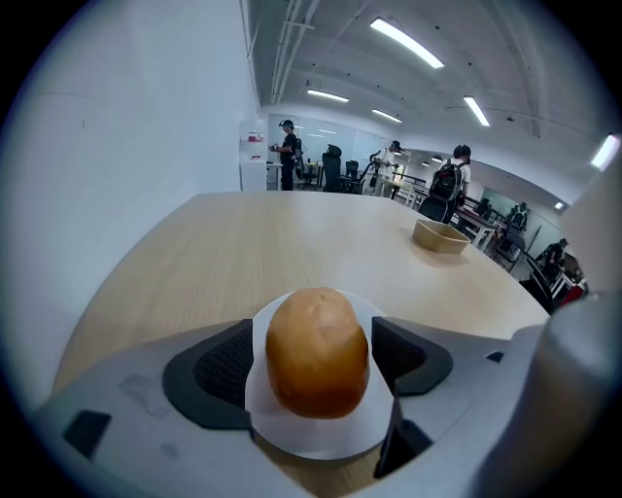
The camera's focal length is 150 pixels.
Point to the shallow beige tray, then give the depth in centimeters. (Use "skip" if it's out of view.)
[440, 236], 27.7 centimetres

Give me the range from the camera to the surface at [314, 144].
about 404.4 centimetres

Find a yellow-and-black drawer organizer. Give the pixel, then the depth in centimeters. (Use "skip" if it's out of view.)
skip

